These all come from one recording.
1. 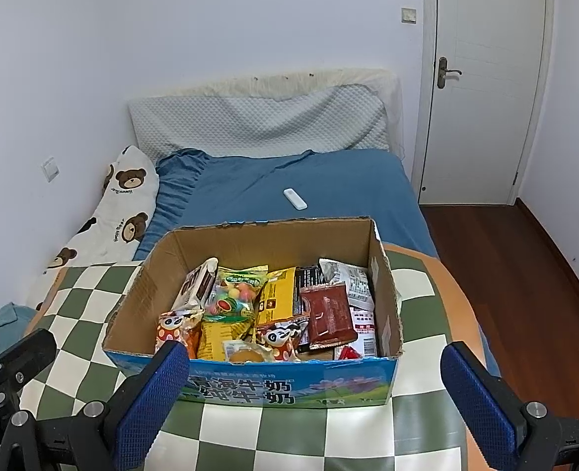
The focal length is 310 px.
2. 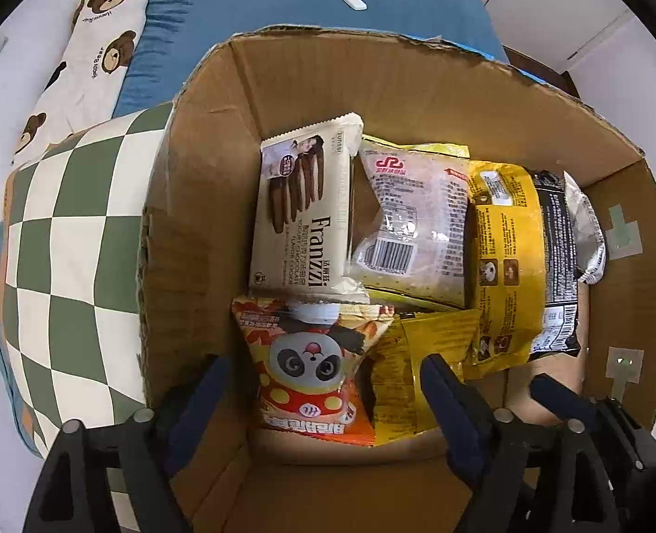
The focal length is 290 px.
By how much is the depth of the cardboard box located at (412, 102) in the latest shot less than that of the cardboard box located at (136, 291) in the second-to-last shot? 23.3 centimetres
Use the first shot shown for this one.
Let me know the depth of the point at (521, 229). 159.8 centimetres
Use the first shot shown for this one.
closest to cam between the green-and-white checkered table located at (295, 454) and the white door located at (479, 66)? the green-and-white checkered table
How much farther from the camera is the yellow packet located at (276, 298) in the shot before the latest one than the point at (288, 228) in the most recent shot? 25.9 centimetres
